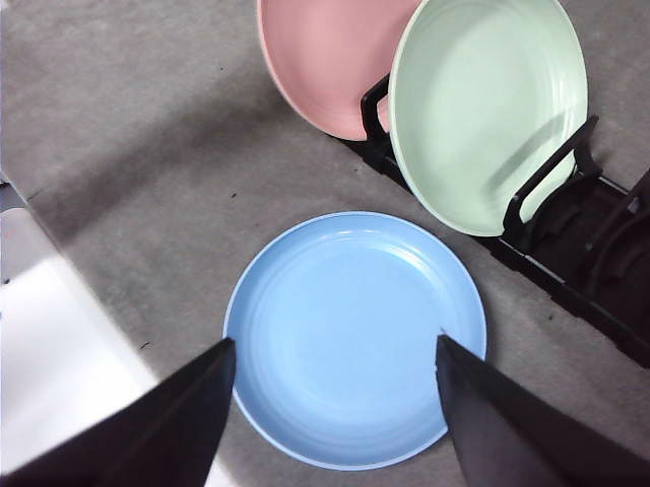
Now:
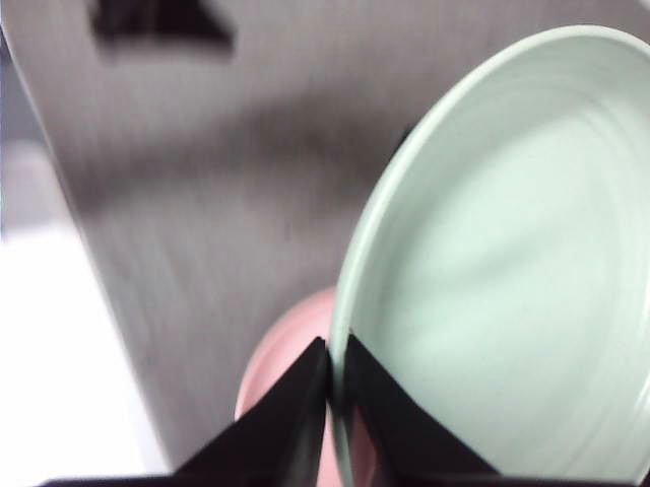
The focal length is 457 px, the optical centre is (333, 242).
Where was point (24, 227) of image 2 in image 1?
[20, 270]
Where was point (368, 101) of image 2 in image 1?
hidden
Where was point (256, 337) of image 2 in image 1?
[229, 287]
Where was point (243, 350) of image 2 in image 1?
[220, 301]
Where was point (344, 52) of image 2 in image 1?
[245, 36]
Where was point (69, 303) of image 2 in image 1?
[69, 313]
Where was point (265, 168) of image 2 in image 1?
[201, 153]
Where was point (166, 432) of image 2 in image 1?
hidden
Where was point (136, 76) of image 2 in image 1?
[78, 125]
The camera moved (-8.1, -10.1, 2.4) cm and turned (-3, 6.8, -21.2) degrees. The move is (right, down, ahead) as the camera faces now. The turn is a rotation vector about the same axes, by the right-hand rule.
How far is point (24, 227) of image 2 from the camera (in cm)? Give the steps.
Same point in image 1: (20, 270)
Lens distortion: small
With the camera's turn undone = (20, 270) rotated by (3, -6.8, 21.2) degrees = (-51, 111)
Shift in y = 111 - 227 = -116 px
Pixels from centre = 111 - 242 = -131 px
Depth = (focal length · move down - pixels from centre · move ahead) / shift = (457 · (-10.1) - (-131) · 2.4) / (-116) = (-4615.7 - (-314.4)) / (-116) = -4301.3 / (-116) = 37.1 cm
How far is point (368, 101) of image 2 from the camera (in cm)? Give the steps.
Same point in image 1: hidden, so can't triangulate
Depth by eye ≈ 48.9 cm
